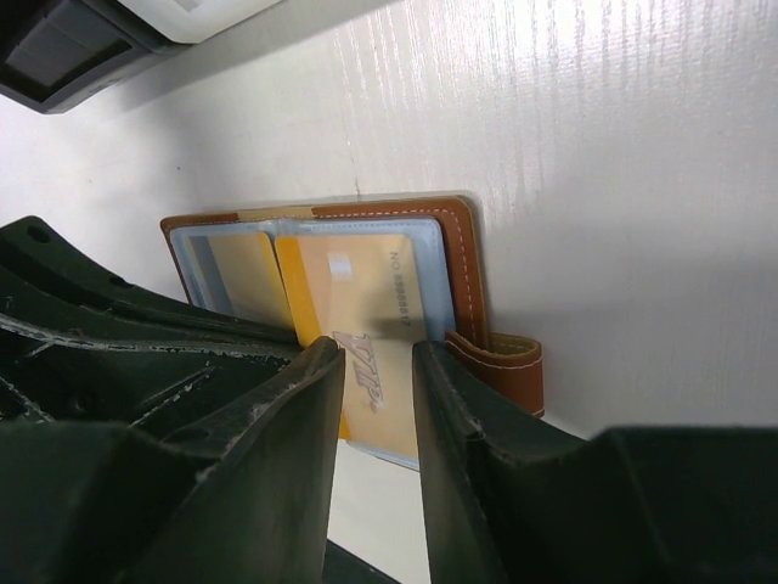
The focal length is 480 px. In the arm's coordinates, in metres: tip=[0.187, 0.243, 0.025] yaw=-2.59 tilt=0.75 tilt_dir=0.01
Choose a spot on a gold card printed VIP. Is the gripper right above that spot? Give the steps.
Gold card printed VIP: at (365, 316)
Going straight down, the gripper lands at: (394, 336)
Offset right in the picture ≈ -0.012 m
Offset up in the picture ≈ 0.004 m
Picture right, in the arm's axes = (cos(yaw), sin(yaw)) = (cos(-2.59), sin(-2.59)) = (-0.852, -0.524)
Picture up, in the arm's axes = (-sin(yaw), cos(yaw)) = (0.524, -0.852)
Move = offset right · picture right + offset up · picture up = -0.012 · (-0.852, -0.524) + 0.004 · (0.524, -0.852) = (0.012, 0.003) m
Goal = tip + move = (0.187, 0.243) + (0.012, 0.003) = (0.199, 0.246) m
Length of the move = √(0.012² + 0.003²) = 0.012 m
Lined up (within 0.02 m)? 0.012 < 0.02, so yes
